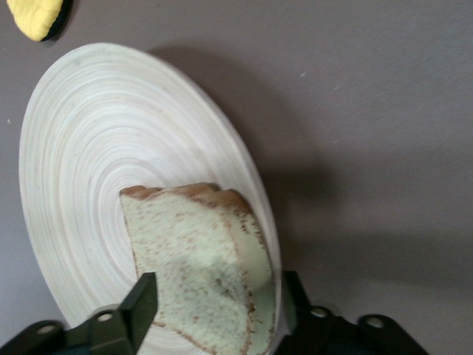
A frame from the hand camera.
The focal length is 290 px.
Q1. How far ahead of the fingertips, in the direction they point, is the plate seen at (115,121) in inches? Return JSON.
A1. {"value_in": 3.3}

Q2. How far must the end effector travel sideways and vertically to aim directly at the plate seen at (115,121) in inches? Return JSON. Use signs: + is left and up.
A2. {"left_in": 3.5, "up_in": 3.8}

